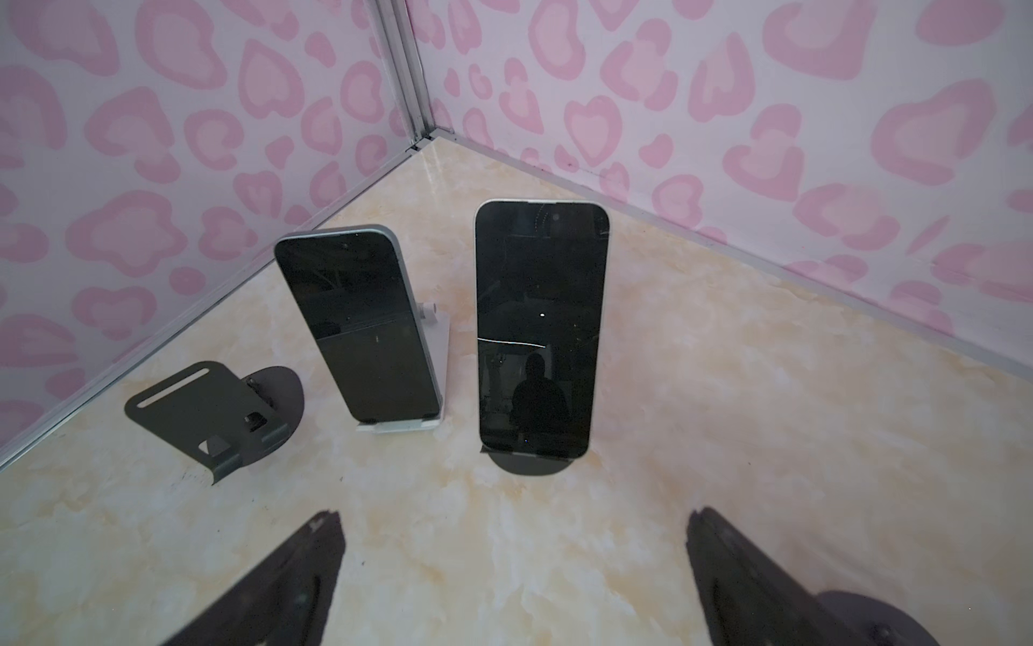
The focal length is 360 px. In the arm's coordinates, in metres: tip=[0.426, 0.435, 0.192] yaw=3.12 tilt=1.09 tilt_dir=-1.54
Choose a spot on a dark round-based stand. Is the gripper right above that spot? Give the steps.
Dark round-based stand: at (873, 617)
Spot straight below the gripper: (535, 572)
Gap right in the picture ~ 0.198 m
Gap up in the picture ~ -0.023 m
Picture right, in the arm's axes = (cos(yaw), sin(yaw)) = (cos(3.12), sin(3.12)) = (-1.000, 0.022)
Picture up, in the arm's axes = (-sin(yaw), cos(yaw)) = (-0.022, -1.000)
Move = gap right * picture right + gap up * picture up = 0.198 * (-1.000, 0.022) + (-0.023) * (-0.022, -1.000) = (-0.197, 0.027) m
Goal = tip + move = (0.426, 0.435) + (-0.197, 0.027) = (0.229, 0.462) m
Distance to move = sqrt((-0.197)**2 + 0.027**2) = 0.199 m
Lined up (within 0.02 m)? 0.199 >= 0.02, so no
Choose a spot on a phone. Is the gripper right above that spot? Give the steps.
Phone: at (342, 267)
Spot straight below the gripper: (535, 572)
Gap right in the picture ~ -0.101 m
Gap up in the picture ~ 0.135 m
Picture right, in the arm's axes = (cos(yaw), sin(yaw)) = (cos(3.12), sin(3.12)) = (-1.000, 0.022)
Picture up, in the arm's axes = (-sin(yaw), cos(yaw)) = (-0.022, -1.000)
Move = gap right * picture right + gap up * picture up = -0.101 * (-1.000, 0.022) + 0.135 * (-0.022, -1.000) = (0.098, -0.137) m
Goal = tip + move = (0.426, 0.435) + (0.098, -0.137) = (0.524, 0.298) m
Distance to move = sqrt(0.098**2 + (-0.137)**2) = 0.168 m
Lined up (within 0.02 m)? 0.168 >= 0.02, so no
